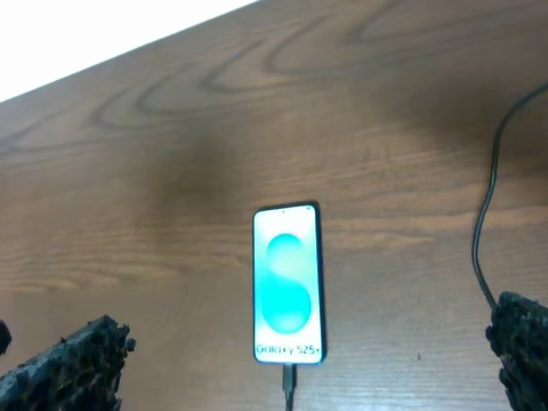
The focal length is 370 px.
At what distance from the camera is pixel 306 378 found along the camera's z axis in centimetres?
35.9

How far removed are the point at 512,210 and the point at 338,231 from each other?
16.0 cm

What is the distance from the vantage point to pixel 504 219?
12.61 inches

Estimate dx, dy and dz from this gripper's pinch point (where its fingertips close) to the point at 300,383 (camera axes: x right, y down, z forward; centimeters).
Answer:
(2.2, 13.9, 26.5)

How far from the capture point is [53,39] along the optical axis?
545 mm

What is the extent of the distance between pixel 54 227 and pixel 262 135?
0.344m

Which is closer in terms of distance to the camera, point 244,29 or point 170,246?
point 170,246

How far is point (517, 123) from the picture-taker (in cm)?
33.3

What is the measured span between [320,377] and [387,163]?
0.221 metres

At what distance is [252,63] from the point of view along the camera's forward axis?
476 millimetres

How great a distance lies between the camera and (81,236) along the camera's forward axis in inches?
20.70

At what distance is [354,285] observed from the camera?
1.183ft

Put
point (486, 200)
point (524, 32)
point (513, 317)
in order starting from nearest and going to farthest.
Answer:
point (513, 317)
point (486, 200)
point (524, 32)

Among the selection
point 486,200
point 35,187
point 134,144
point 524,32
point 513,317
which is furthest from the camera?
point 35,187

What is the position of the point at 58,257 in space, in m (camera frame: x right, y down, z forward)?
(-0.303, 0.073, 0.535)

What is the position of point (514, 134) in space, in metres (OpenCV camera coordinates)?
(0.225, -0.067, 0.333)

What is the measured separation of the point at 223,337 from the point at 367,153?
0.822 ft

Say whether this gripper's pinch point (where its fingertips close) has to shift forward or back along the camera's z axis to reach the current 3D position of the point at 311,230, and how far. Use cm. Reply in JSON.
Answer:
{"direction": "forward", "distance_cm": 28.7}

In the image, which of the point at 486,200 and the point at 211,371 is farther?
the point at 211,371

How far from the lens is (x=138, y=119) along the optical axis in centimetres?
53.6

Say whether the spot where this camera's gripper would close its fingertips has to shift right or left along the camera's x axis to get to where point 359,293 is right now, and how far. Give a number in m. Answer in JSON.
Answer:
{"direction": "right", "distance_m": 0.078}

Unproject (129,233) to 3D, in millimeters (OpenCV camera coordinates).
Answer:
(-187, 36, 492)

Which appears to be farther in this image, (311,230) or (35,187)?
(35,187)

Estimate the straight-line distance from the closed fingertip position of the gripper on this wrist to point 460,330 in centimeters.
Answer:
28.1

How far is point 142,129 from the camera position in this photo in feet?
1.731

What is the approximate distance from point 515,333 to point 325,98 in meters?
0.374
